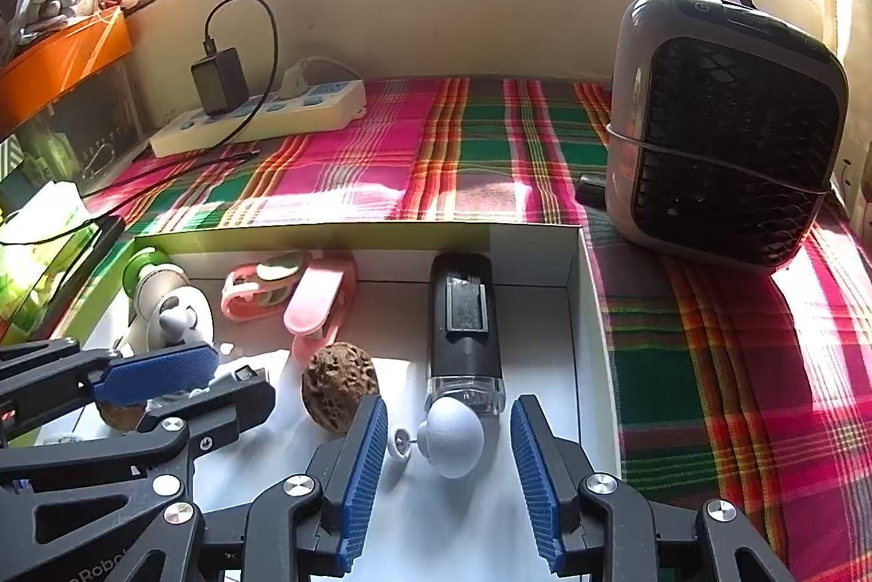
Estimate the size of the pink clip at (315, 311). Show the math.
True size ≈ 4.7 cm
Edge pixels: (295, 358), (340, 256)
Apparent size = √((340 − 295)² + (358 − 256)²) = 111 px
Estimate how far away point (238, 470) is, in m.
0.132
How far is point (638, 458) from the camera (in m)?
0.127
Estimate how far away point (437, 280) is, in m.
0.162
